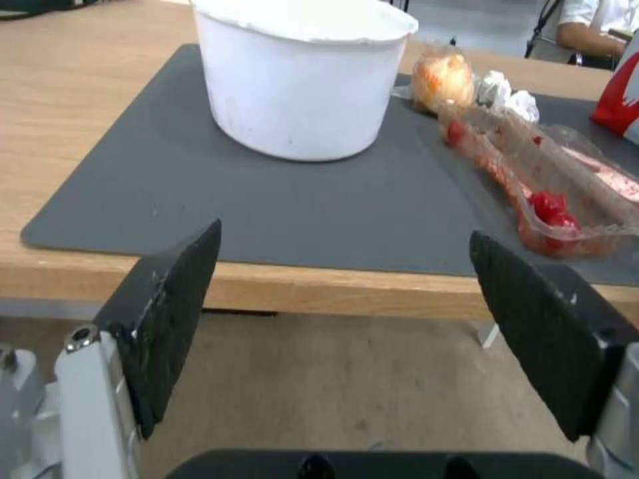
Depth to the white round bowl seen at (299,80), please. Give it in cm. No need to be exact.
~27 cm
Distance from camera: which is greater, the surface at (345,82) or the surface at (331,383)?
the surface at (331,383)
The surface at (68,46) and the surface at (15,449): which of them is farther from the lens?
the surface at (68,46)
